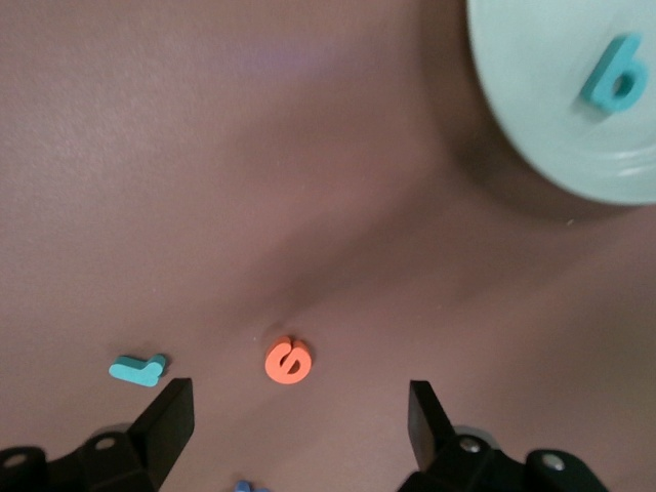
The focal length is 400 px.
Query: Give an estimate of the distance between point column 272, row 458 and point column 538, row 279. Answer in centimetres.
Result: My estimate is 19.9 centimeters.
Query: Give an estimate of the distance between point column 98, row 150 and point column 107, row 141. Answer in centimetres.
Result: My estimate is 0.6 centimeters.
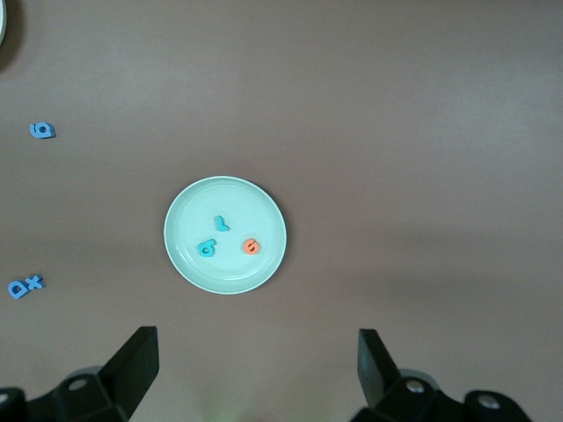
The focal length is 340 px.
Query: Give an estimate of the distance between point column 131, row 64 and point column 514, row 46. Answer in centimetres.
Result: My estimate is 57.8 centimeters.
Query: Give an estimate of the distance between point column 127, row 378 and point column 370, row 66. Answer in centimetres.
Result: My estimate is 51.6 centimeters.
